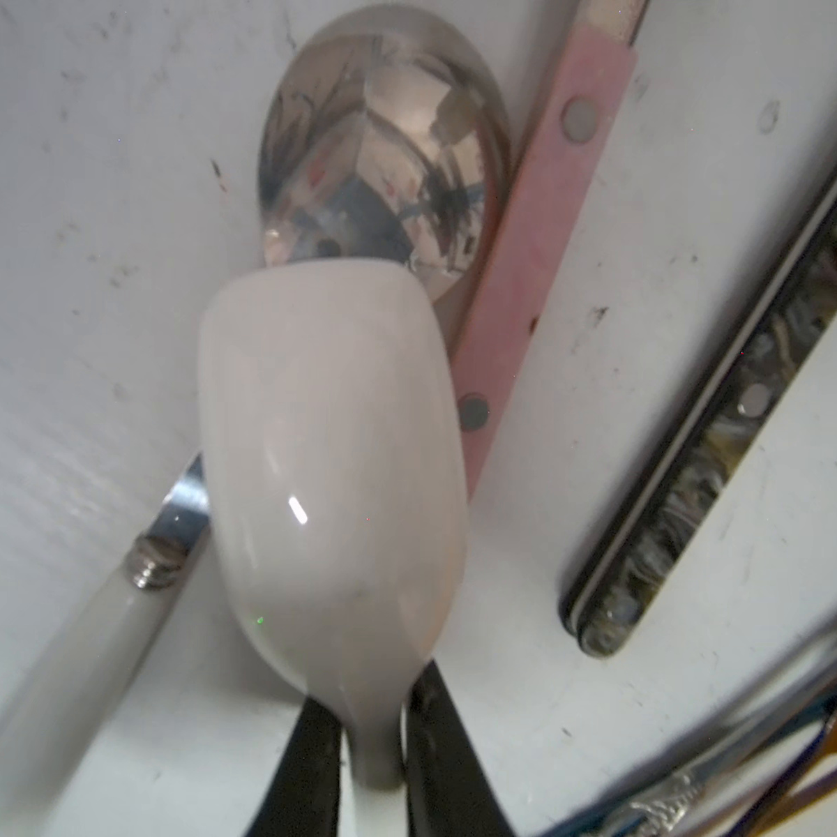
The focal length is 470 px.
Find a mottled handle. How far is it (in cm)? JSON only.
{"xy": [756, 392], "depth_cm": 9.0}
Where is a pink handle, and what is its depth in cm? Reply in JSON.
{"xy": [539, 240], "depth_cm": 8.0}
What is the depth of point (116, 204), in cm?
7.1
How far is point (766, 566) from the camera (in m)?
0.112
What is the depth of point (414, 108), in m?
0.071
